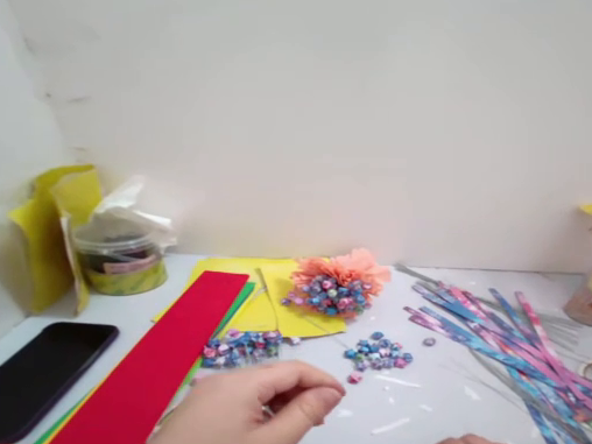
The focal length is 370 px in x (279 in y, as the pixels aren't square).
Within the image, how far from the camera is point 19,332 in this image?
1.455 feet

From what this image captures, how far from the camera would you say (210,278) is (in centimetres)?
53.1

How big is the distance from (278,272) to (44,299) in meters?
0.284

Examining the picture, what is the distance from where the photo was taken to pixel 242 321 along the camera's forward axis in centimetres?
44.6

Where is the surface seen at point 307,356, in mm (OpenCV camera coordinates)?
(13, 205, 394)

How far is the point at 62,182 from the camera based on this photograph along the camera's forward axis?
1.576ft

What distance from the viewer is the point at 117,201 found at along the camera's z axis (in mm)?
550

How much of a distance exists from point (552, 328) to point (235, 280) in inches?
18.18

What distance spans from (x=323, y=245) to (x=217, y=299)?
0.264 m

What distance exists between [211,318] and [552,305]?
19.65 inches

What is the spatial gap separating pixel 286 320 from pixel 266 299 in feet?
0.181

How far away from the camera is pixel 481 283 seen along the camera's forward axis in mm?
551

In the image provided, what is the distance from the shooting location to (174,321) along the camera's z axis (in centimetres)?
44.0

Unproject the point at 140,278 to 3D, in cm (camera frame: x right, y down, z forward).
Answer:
(-19.9, 10.3, 51.2)

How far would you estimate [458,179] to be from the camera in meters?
0.987

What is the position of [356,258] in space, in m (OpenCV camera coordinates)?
(0.089, 0.073, 0.527)

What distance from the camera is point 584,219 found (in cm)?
49.6
